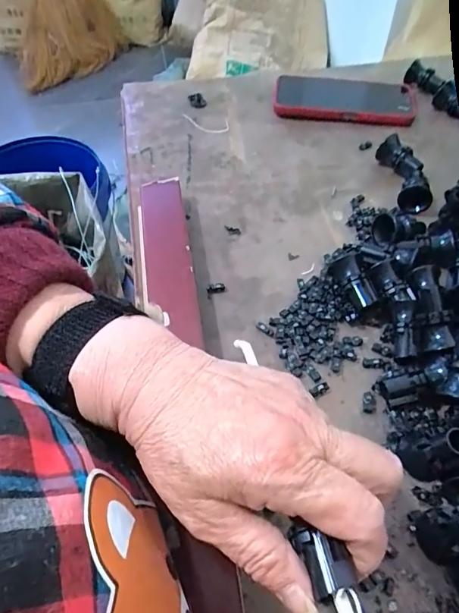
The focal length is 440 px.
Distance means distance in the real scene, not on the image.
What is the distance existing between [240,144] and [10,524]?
45.8 cm

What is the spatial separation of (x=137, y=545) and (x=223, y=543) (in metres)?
0.035

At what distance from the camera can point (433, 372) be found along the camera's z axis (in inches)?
12.20

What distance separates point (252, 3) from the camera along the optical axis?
1678 mm

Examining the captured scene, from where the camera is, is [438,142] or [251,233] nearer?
[251,233]

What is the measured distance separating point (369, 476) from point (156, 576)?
0.096m

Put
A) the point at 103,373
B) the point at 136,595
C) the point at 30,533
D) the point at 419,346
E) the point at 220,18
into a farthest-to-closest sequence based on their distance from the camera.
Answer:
the point at 220,18 > the point at 419,346 > the point at 103,373 > the point at 136,595 > the point at 30,533

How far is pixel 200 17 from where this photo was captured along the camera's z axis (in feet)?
5.461

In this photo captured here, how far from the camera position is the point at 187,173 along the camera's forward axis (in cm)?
47.1

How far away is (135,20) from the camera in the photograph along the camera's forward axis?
240.1 cm

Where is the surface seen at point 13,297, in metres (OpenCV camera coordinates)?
(-0.102, -0.004, 0.209)

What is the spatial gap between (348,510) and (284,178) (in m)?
0.371

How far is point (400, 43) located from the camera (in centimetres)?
100.9

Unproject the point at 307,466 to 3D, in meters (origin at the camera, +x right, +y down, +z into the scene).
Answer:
(0.030, 0.061, 0.169)

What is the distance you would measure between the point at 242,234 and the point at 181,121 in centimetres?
20.6

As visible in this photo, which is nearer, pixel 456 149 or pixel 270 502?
pixel 270 502

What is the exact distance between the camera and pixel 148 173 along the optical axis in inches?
18.17

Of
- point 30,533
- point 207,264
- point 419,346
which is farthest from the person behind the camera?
point 207,264

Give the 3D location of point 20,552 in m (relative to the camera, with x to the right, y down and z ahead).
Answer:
(-0.061, 0.072, 0.129)

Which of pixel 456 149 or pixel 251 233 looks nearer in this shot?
pixel 251 233

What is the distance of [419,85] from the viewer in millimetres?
562

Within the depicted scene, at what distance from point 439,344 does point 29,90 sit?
6.854 feet

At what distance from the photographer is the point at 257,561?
177 mm
